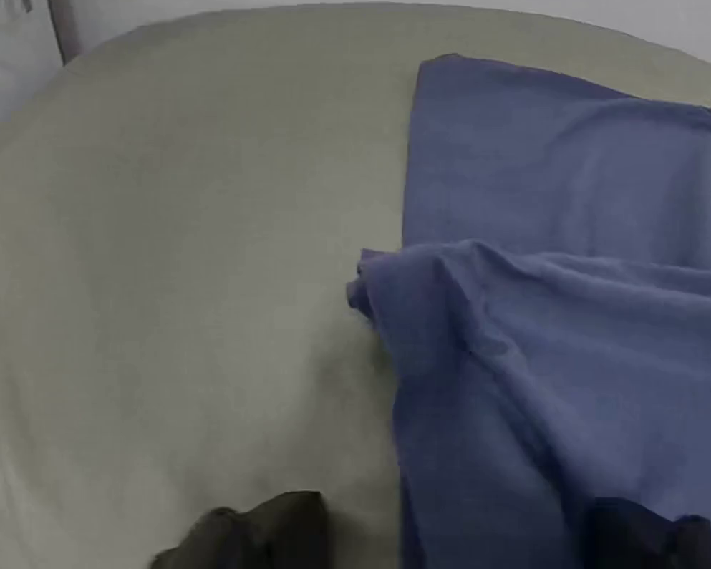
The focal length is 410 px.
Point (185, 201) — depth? 217 mm
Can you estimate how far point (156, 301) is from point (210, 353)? 43 mm
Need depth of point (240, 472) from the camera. 118 mm
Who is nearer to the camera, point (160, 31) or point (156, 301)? point (156, 301)
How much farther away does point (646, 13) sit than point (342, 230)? 390 mm
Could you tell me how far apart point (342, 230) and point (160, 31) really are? 816 mm
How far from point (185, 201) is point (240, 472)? 154 mm
